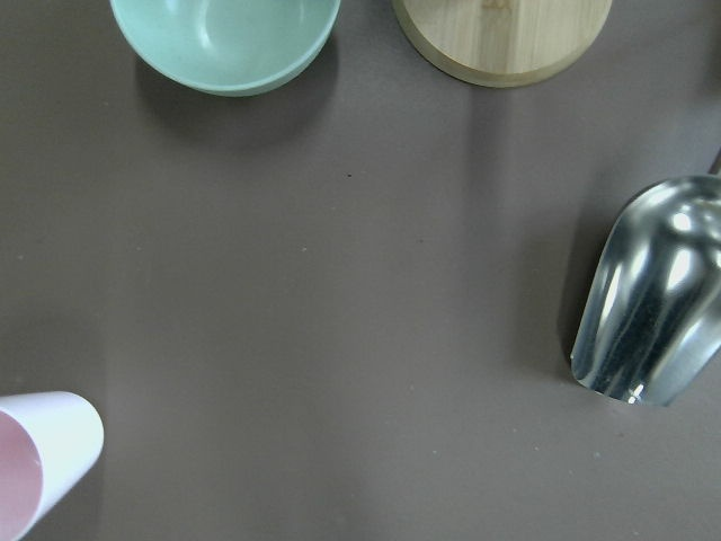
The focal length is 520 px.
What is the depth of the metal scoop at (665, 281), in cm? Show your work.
True size: about 14.5 cm
Edge pixels: (630, 403), (697, 176)
Apparent size = sqrt((697 - 630)^2 + (403 - 176)^2) = 237 px
Distance = focal length * true size / apparent size = 520 * 14.5 / 237 = 31.8 cm
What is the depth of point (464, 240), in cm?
34.8
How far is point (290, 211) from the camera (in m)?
0.35
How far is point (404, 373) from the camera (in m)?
0.35
